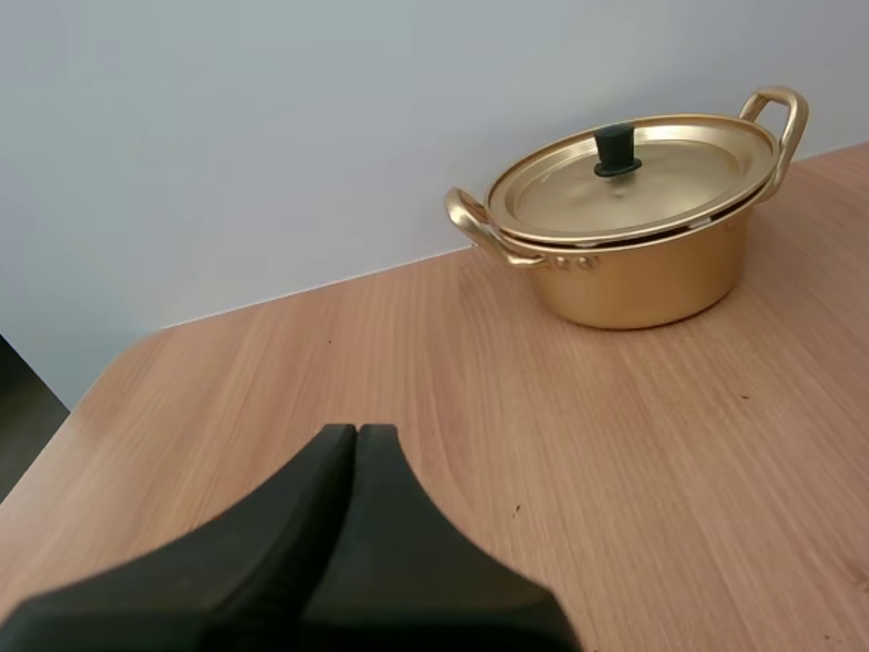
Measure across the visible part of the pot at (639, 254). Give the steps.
Real span ≈ 12.1 cm
Edges: (618, 122), (665, 324)
Span in the image = √((665 - 618)² + (324 - 122)²) = 207 px
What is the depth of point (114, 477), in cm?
37.8
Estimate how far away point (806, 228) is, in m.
0.38
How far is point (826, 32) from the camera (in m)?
0.41
